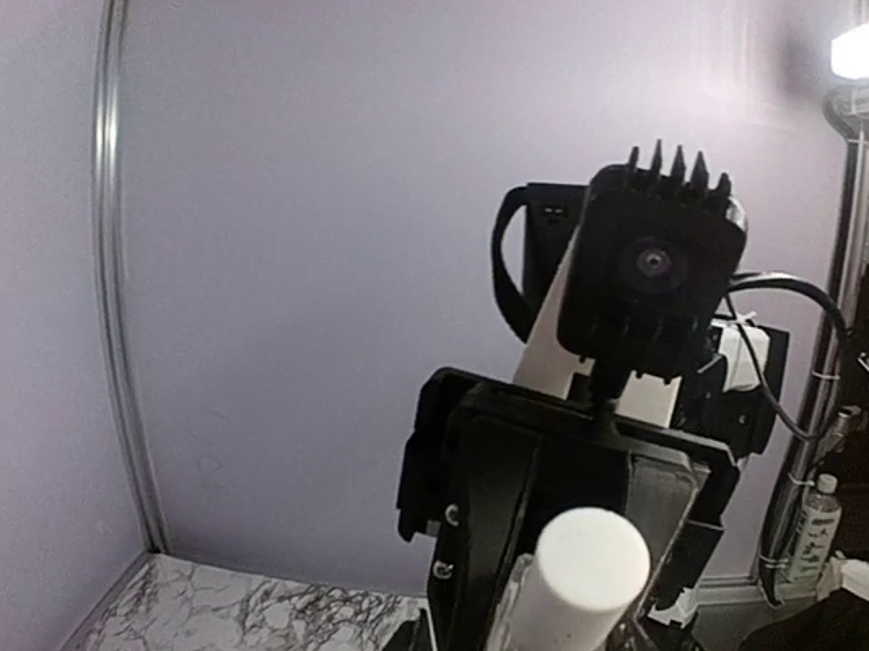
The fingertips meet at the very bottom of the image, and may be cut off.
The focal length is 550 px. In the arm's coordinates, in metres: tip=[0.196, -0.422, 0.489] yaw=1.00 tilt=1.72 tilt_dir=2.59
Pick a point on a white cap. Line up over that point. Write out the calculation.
White cap: pixel (591, 563)
Where the gripper would land: (518, 644)
Error right in the picture ≈ 0.008 m
Error up in the picture ≈ -0.015 m (measured parallel to the ground, though from here the point appears above the landing spot)
Picture right, in the arm's axes = (cos(yaw), sin(yaw)) = (cos(1.00), sin(1.00)) = (0.540, 0.841)
Picture up, in the arm's axes = (-sin(yaw), cos(yaw)) = (-0.841, 0.540)
Move = error right * picture right + error up * picture up = 0.008 * (0.540, 0.841) + (-0.015) * (-0.841, 0.540) = (0.017, -0.001) m
Target = tip + move = (0.196, -0.422) + (0.017, -0.001) = (0.213, -0.423) m
Length of the move = sqrt(0.017^2 + (-0.001)^2) = 0.017 m
Already lined up (within 0.02 m)? 0.017 < 0.02, so yes
